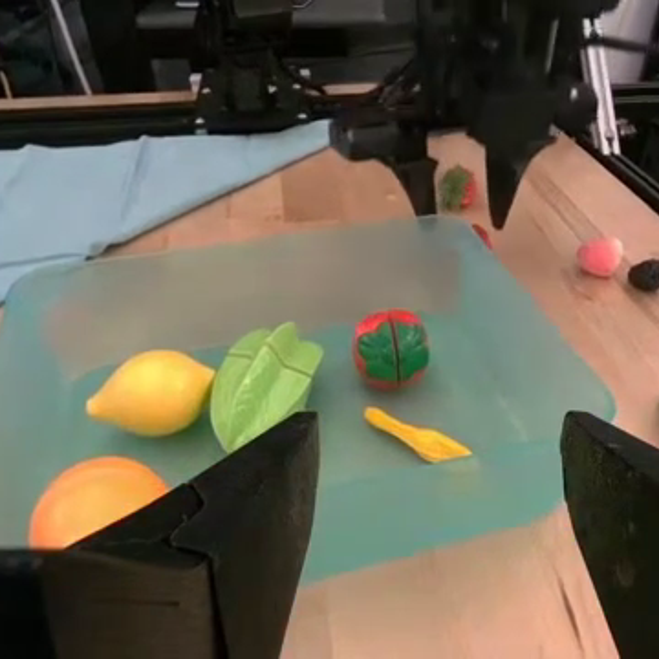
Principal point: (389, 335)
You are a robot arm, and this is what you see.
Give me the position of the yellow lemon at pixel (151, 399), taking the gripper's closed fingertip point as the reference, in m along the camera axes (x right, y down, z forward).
(-0.126, 0.012, 0.178)
